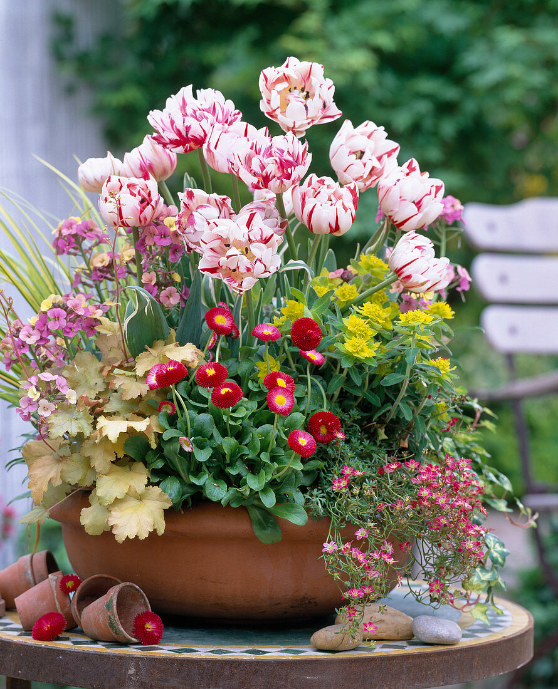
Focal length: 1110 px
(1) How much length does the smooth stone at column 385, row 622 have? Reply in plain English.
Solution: It's 68 mm long.
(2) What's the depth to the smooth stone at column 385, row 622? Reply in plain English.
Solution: Around 1004 mm.
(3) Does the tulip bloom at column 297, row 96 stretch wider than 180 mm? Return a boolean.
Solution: False
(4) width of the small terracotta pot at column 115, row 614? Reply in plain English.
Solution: The small terracotta pot at column 115, row 614: about 61 mm.
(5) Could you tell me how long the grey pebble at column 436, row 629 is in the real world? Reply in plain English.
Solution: Best guess, 45 mm.
